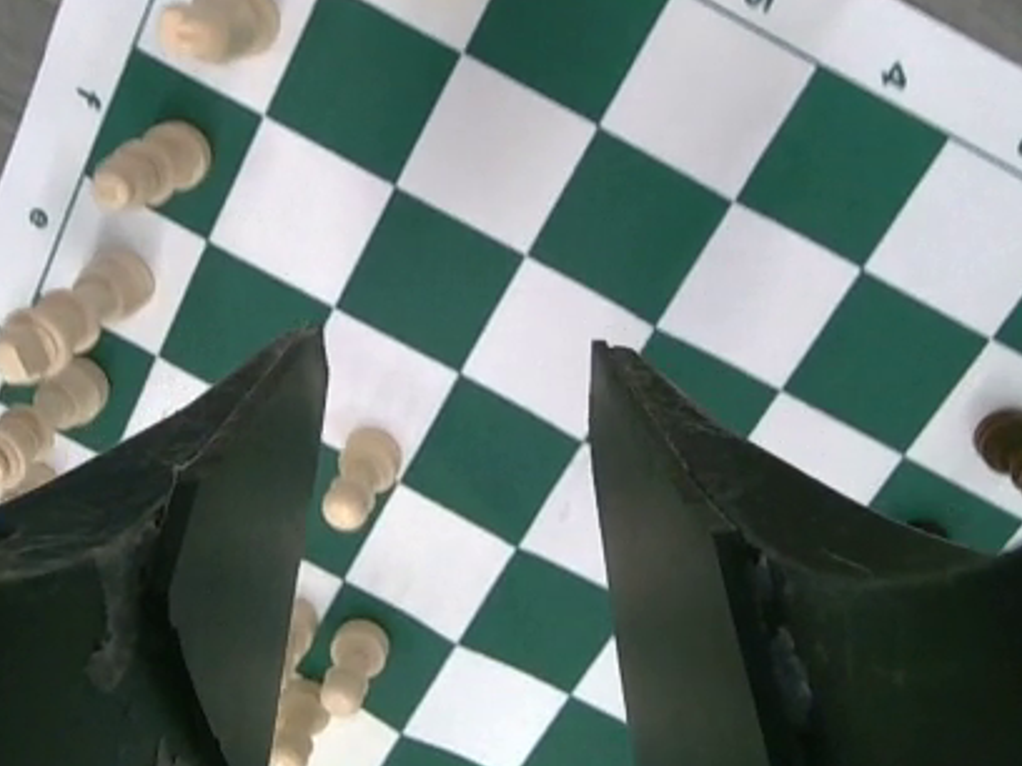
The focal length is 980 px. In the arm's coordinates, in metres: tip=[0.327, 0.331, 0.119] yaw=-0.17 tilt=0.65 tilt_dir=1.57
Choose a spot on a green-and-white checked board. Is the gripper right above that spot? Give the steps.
Green-and-white checked board: pixel (670, 136)
Where the gripper would land: (507, 228)
Gap right in the picture ~ 0.039 m
Gap up in the picture ~ 0.024 m
Picture right, in the arm's axes = (cos(yaw), sin(yaw)) = (cos(-0.17), sin(-0.17)) = (0.986, -0.169)
Picture up, in the arm's axes = (-sin(yaw), cos(yaw)) = (0.169, 0.986)
Move = gap right * picture right + gap up * picture up = 0.039 * (0.986, -0.169) + 0.024 * (0.169, 0.986) = (0.043, 0.017) m
Goal = tip + move = (0.327, 0.331) + (0.043, 0.017) = (0.370, 0.348) m
Distance to move = sqrt(0.043**2 + 0.017**2) = 0.046 m
Lined up (within 0.02 m)? 0.046 >= 0.02, so no
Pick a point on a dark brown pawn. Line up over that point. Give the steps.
Dark brown pawn: pixel (1013, 446)
Where the gripper would land: (507, 228)
Gap right in the picture ~ 0.125 m
Gap up in the picture ~ -0.049 m
Picture right, in the arm's axes = (cos(yaw), sin(yaw)) = (cos(-0.17), sin(-0.17)) = (0.986, -0.169)
Picture up, in the arm's axes = (-sin(yaw), cos(yaw)) = (0.169, 0.986)
Move = gap right * picture right + gap up * picture up = 0.125 * (0.986, -0.169) + (-0.049) * (0.169, 0.986) = (0.115, -0.069) m
Goal = tip + move = (0.327, 0.331) + (0.115, -0.069) = (0.442, 0.262) m
Distance to move = sqrt(0.115**2 + (-0.069)**2) = 0.134 m
Lined up to begin with (within 0.02 m)? 0.134 >= 0.02, so no
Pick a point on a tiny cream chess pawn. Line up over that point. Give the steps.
Tiny cream chess pawn: pixel (369, 461)
Where the gripper would land: (507, 228)
Gap right in the picture ~ -0.034 m
Gap up in the picture ~ -0.062 m
Picture right, in the arm's axes = (cos(yaw), sin(yaw)) = (cos(-0.17), sin(-0.17)) = (0.986, -0.169)
Picture up, in the arm's axes = (-sin(yaw), cos(yaw)) = (0.169, 0.986)
Move = gap right * picture right + gap up * picture up = -0.034 * (0.986, -0.169) + (-0.062) * (0.169, 0.986) = (-0.044, -0.055) m
Goal = tip + move = (0.327, 0.331) + (-0.044, -0.055) = (0.283, 0.276) m
Distance to move = sqrt((-0.044)**2 + (-0.055)**2) = 0.070 m
Lined up to begin with (within 0.02 m)? 0.070 >= 0.02, so no
